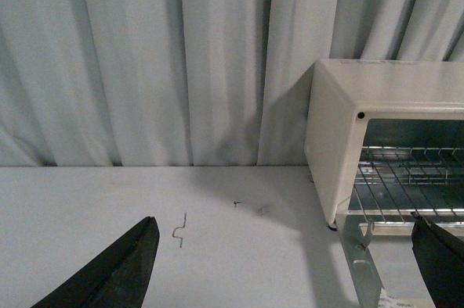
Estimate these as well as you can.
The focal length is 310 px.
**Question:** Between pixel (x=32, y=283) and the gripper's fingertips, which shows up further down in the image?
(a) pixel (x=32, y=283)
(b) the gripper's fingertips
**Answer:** (a)

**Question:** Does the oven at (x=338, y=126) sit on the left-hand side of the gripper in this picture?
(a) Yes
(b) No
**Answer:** (b)

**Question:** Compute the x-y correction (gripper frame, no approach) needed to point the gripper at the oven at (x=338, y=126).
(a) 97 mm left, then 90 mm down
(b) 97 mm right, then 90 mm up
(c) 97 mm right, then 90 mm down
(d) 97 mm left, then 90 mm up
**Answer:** (c)

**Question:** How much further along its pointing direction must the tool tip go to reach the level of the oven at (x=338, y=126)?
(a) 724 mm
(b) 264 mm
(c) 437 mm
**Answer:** (b)

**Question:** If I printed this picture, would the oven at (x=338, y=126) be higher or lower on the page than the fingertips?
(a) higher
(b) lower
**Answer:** (a)

